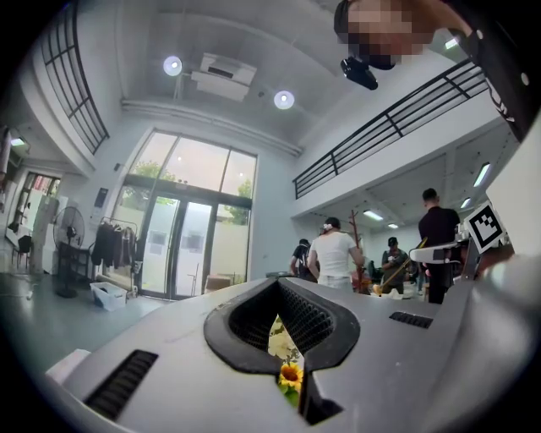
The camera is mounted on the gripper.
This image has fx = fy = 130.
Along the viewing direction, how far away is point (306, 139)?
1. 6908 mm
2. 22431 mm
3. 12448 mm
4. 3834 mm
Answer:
4
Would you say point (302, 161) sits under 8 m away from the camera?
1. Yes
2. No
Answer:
1
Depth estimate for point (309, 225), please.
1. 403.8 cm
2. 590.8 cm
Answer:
1
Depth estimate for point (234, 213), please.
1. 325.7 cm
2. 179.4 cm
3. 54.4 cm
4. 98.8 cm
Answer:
1
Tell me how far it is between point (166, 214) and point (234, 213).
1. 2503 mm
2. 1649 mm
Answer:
2
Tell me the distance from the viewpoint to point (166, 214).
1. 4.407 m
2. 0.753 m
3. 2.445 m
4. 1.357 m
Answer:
3
